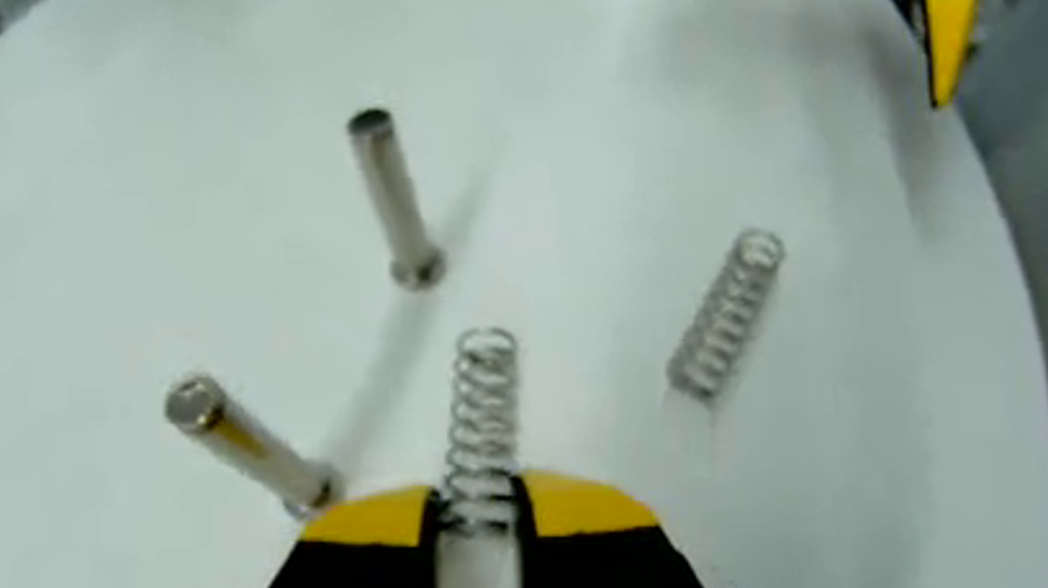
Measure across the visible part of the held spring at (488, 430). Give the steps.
Real size: about 1.7 cm
Edge pixels: (448, 426), (517, 433)
Apparent size = sqrt((517 - 448)^2 + (433 - 426)^2) = 69 px
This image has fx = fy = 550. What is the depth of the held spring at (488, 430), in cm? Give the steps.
Depth = focal length * real size / apparent size = 550 * 1.7 / 69 = 13.6 cm
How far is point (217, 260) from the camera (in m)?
0.186
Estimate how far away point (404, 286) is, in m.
0.166
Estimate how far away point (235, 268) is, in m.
0.182
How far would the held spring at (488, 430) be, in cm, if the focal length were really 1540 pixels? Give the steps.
Depth = focal length * real size / apparent size = 1540 * 1.7 / 69 = 37.9 cm
